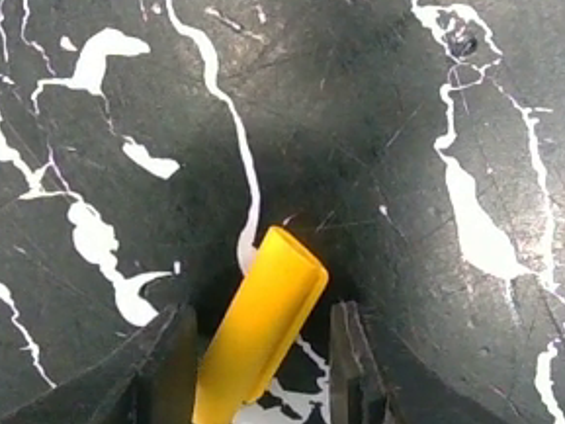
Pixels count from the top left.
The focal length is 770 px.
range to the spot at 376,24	13.9 centimetres
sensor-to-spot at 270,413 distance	15.8 centimetres
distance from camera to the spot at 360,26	13.9 centimetres
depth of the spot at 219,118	14.5 centimetres
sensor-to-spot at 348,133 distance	14.3 centimetres
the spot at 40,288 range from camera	15.6 centimetres
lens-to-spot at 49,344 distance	15.8 centimetres
